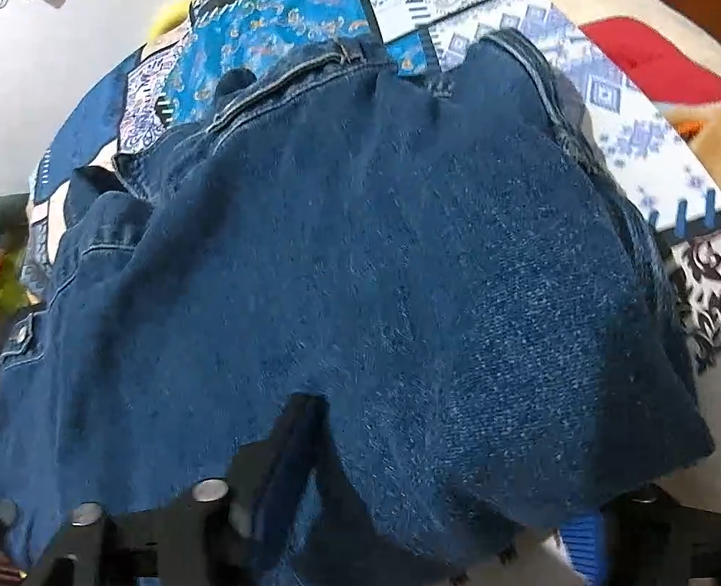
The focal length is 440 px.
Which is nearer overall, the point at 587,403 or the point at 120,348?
the point at 587,403

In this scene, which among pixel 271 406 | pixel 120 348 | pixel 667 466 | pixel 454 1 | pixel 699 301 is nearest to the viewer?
pixel 667 466

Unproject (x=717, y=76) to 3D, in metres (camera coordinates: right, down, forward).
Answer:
(0.182, -0.117, 0.154)

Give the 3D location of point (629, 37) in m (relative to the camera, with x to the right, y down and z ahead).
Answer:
(0.144, -0.144, 0.182)

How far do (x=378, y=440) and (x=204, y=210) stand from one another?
121 millimetres

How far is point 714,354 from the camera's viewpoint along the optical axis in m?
0.081

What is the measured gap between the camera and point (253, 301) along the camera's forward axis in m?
0.146

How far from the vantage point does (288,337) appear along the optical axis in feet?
0.429

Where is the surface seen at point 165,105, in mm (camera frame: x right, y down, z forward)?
(-206, -189, 397)

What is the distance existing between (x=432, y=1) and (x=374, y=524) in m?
0.323

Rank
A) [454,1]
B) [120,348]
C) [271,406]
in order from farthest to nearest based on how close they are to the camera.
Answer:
[454,1] > [120,348] > [271,406]

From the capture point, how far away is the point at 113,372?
0.171 meters

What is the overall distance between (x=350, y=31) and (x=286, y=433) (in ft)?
1.020

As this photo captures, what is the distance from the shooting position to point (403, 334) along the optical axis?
0.340 feet

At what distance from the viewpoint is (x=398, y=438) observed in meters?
0.092

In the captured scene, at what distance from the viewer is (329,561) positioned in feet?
0.313

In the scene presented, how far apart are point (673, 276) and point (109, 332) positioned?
211 millimetres

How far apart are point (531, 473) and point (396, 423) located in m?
0.033

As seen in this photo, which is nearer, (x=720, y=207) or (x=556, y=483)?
(x=556, y=483)

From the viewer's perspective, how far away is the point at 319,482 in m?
0.099

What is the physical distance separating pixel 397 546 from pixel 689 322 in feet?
0.295

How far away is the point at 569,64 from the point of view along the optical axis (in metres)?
0.161

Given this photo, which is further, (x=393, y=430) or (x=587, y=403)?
(x=393, y=430)
